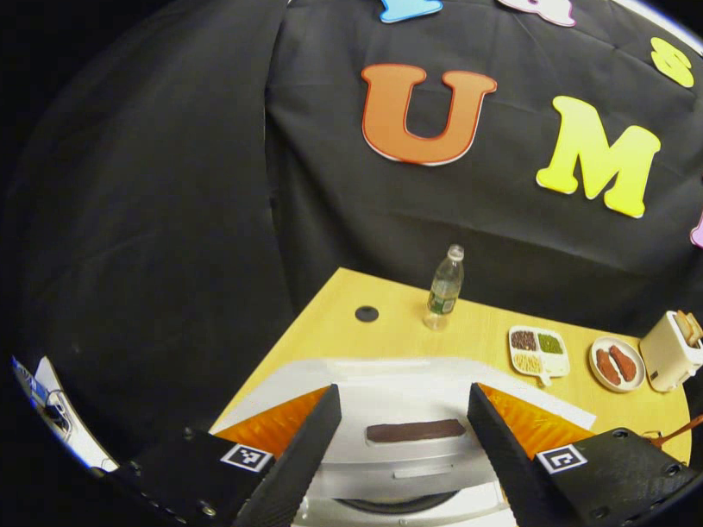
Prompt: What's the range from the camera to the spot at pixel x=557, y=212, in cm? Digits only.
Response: 50.3

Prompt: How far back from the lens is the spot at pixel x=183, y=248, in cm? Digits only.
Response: 56.4

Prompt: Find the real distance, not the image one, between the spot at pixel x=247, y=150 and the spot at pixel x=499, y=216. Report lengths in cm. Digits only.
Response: 65.1

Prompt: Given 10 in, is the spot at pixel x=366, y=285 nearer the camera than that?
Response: No.

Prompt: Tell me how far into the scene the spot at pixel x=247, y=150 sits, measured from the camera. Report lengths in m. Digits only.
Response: 0.609

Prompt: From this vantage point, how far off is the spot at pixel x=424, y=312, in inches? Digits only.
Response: 21.6

